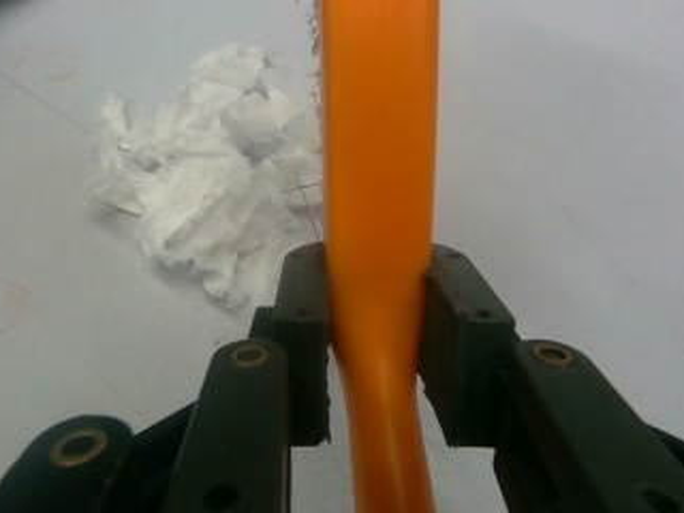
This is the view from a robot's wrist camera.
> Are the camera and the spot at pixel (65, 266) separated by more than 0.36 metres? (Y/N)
N.
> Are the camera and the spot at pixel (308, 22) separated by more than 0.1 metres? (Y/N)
Y.
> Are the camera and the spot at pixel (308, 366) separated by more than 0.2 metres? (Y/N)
N.
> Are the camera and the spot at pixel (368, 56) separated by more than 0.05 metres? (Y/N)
Y.
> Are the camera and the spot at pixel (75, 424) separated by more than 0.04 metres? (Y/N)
Y.
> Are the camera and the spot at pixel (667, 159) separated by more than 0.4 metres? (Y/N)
N.
